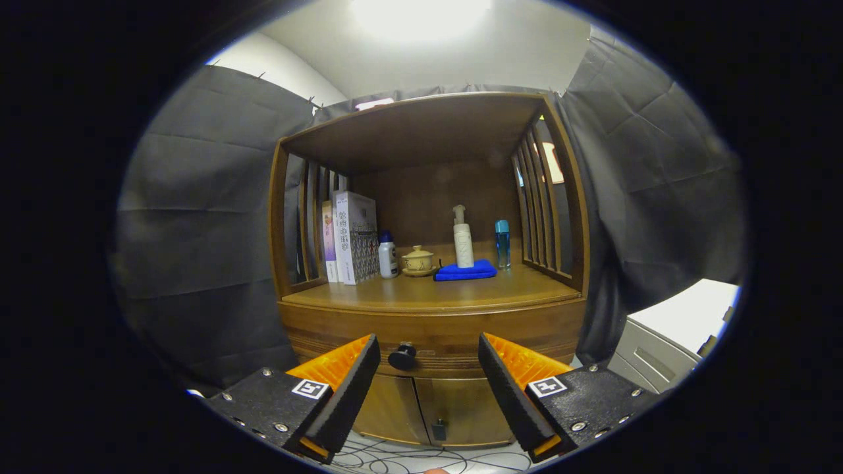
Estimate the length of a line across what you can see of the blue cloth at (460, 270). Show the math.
Real span: about 13.0 cm
Edge pixels: (435, 274), (493, 267)
Apparent span = sqrt((493 - 435)^2 + (274 - 267)^2) = 58 px
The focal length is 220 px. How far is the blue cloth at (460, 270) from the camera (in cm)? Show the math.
Distance = focal length * real span / apparent span = 220 * 13.0 / 58 = 49.3 cm
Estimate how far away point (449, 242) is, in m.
0.638
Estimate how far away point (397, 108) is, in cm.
31.0
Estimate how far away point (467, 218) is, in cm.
62.7
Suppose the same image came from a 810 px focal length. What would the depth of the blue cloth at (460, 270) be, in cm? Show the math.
Distance = focal length * real span / apparent span = 810 * 13.0 / 58 = 181.6 cm
